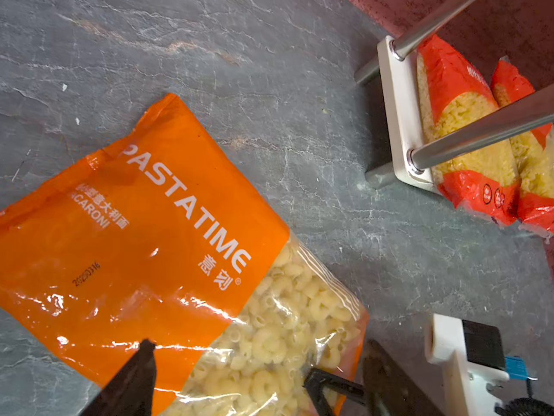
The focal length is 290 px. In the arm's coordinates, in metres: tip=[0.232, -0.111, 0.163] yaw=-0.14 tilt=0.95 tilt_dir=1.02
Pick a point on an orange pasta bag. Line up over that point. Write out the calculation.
Orange pasta bag: pixel (477, 181)
Going straight down, the gripper lands at: (165, 337)
Gap right in the image: about 0.308 m
Gap up in the image: about 0.141 m
Image right, in the arm's axes = (cos(yaw), sin(yaw)) = (cos(-0.14), sin(-0.14)) = (0.990, -0.140)
Image up, in the arm's axes = (-sin(yaw), cos(yaw)) = (0.140, 0.990)
Move = gap right * image right + gap up * image up = 0.308 * (0.990, -0.140) + 0.141 * (0.140, 0.990) = (0.325, 0.096) m
New position = tip + move = (0.232, -0.111) + (0.325, 0.096) = (0.557, -0.015) m
Distance to move = sqrt(0.325^2 + 0.096^2) = 0.339 m
Lined up before moving (within 0.02 m)? 0.339 >= 0.02, so no
